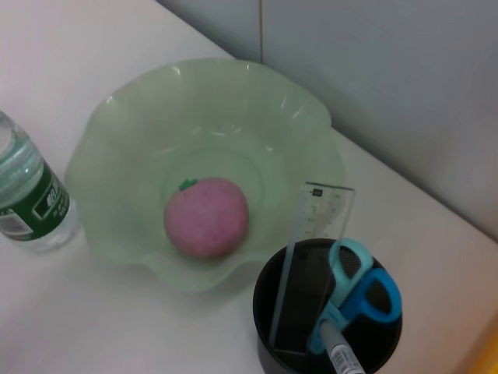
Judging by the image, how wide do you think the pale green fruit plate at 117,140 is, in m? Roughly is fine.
approximately 0.22 m
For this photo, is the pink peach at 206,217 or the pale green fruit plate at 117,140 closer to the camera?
the pink peach
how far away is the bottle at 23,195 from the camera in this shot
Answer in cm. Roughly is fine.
approximately 33 cm
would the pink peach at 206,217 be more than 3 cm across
yes
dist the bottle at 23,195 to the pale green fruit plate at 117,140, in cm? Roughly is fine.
approximately 10 cm
